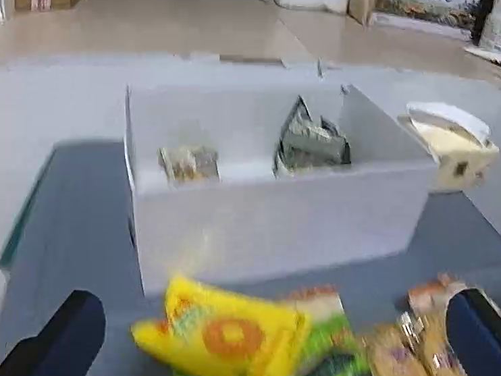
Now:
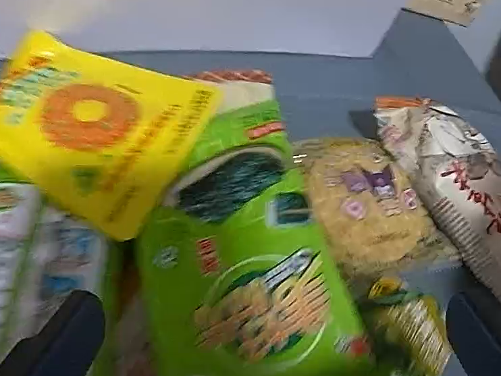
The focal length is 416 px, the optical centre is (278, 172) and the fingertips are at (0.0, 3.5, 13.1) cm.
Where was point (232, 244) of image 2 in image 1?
out of view
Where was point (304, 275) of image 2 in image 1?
out of view
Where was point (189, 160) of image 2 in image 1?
[301, 361]
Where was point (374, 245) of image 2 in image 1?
out of view
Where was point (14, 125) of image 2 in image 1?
[185, 347]
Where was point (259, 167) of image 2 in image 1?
[341, 360]
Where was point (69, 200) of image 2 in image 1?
out of view
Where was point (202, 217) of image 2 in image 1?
out of view
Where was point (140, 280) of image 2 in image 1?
out of view
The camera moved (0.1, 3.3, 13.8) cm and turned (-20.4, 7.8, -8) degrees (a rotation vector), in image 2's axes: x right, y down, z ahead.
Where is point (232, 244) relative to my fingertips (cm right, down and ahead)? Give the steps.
Match in image 1: out of view, so can't triangulate
Depth ≈ 15.3 cm
Right of the camera = (x − centre x) × depth / focal length = (232 − 278) × 15.3 / 416 = -1.7 cm
Down from the camera = (y − centre y) × depth / focal length = (244 − 172) × 15.3 / 416 = 2.6 cm
From the fingertips = (right, down, depth) − fingertips = (-1.7, 2.6, 15.3) − (0.0, 3.5, 13.1) = (-1.7, -0.9, 2.2) cm
Would the fingertips close on that exact spot? no
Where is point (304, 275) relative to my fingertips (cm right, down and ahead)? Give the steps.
Match in image 1: out of view, so can't triangulate
Depth ≈ 14.4 cm
Right of the camera = (x − centre x) × depth / focal length = (304 − 278) × 14.4 / 416 = 0.9 cm
Down from the camera = (y − centre y) × depth / focal length = (275 − 172) × 14.4 / 416 = 3.6 cm
From the fingertips = (right, down, depth) − fingertips = (0.9, 3.6, 14.4) − (0.0, 3.5, 13.1) = (0.9, 0.1, 1.3) cm
Would the fingertips close on that exact spot? maybe
